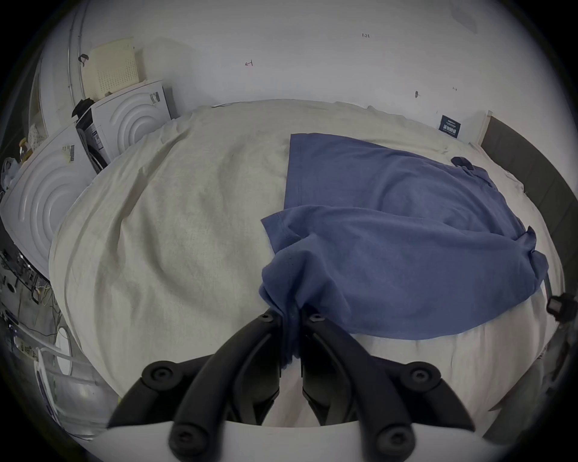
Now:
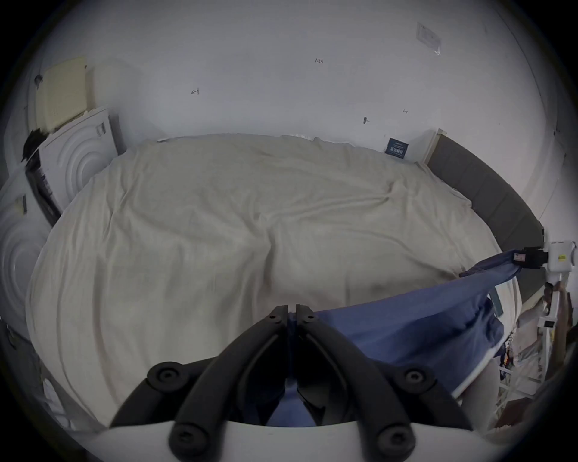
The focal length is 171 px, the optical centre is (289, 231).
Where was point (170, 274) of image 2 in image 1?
[218, 173]
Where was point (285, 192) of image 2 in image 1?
[345, 129]
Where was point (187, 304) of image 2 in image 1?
[231, 195]
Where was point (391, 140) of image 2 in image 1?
[444, 117]
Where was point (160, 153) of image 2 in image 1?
[214, 112]
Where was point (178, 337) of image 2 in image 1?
[209, 225]
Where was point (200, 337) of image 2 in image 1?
[237, 226]
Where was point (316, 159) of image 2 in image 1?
[372, 118]
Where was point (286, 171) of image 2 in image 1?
[344, 119]
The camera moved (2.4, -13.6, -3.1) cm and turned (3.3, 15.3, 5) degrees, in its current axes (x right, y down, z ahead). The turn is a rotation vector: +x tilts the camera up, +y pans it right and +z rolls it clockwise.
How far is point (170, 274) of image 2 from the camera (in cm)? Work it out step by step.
Match in image 1: (218, 173)
Lens distortion: too large to triangulate
Estimated depth ≈ 23.8 cm
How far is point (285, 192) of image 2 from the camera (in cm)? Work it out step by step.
Match in image 1: (345, 129)
Lens distortion: too large to triangulate
Estimated depth ≈ 42.8 cm
